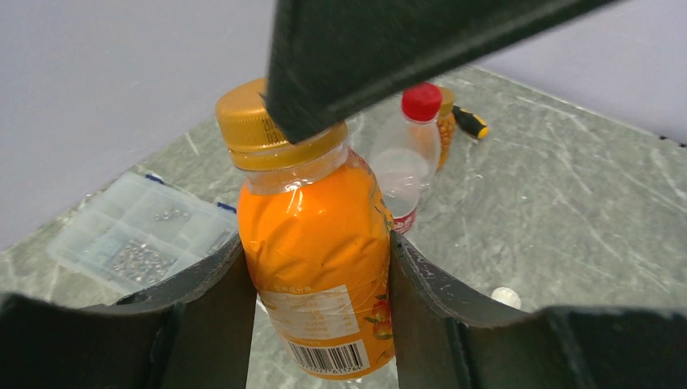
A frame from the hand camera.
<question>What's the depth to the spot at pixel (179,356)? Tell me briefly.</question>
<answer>It's about 6.6 cm away.</answer>
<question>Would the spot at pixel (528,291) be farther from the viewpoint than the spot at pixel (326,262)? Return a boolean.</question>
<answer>True</answer>
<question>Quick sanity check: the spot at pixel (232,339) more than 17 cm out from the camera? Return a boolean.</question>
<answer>False</answer>
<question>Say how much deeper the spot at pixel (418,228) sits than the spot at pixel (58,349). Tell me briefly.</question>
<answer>Looks like 42.3 cm.</answer>
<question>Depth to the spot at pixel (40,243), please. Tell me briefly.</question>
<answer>45.3 cm or so.</answer>
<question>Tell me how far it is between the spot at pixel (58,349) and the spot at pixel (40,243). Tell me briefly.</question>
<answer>They're about 54.9 cm apart.</answer>
